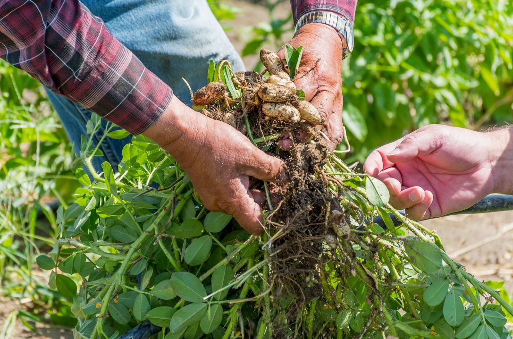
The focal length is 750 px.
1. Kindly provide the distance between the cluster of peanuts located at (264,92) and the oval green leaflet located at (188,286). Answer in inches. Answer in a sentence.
The actual distance between the cluster of peanuts located at (264,92) and the oval green leaflet located at (188,286) is close to 8.9 inches.
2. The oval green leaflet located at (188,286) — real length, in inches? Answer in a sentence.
Physically, the oval green leaflet located at (188,286) is about 1.7 inches in length.
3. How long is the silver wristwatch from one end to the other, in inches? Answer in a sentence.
Measured end to end, the silver wristwatch is approximately 3.0 inches.
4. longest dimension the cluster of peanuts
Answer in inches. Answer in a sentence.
Lengthwise, the cluster of peanuts comes in at around 5.4 inches.
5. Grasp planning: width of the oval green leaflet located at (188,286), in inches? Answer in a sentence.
The true width of the oval green leaflet located at (188,286) is 1.1 inches.
